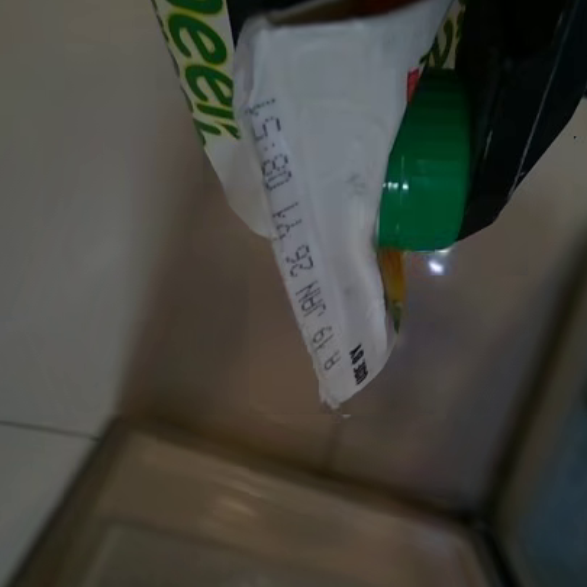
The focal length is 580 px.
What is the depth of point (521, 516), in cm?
78.0
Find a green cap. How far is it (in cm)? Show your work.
Position in the image: (423, 196)
Opposite edges: (415, 250), (445, 69)
Size in the image = √((445 - 415)² + (250 - 69)²) = 183 px
True size ≈ 2.4 cm
Depth = focal length × true size / size in the image = 580 × 2.4 / 183 = 7.6 cm
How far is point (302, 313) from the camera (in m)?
0.073
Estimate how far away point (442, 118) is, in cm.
7.3
